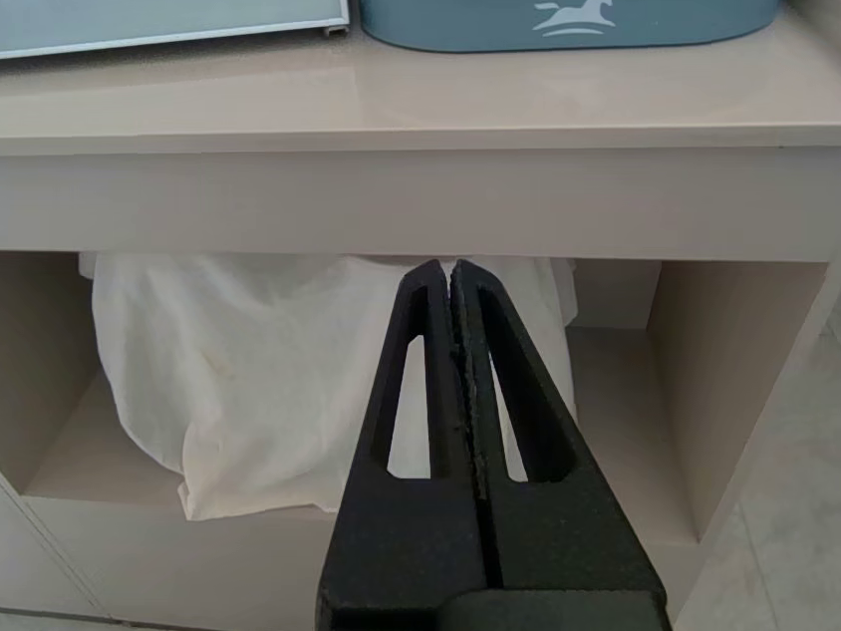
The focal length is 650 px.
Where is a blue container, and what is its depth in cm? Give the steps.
Position in the image: (443, 3)
Edge pixels: (361, 4), (778, 4)
Span in pixels = 778 - 361 = 417 px
Real span ≈ 30.9 cm
Depth = focal length · real span / span in pixels = 650 · 30.9 / 417 = 48.2 cm
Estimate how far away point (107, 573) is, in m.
0.93
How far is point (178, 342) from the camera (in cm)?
70.6
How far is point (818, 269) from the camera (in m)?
0.46
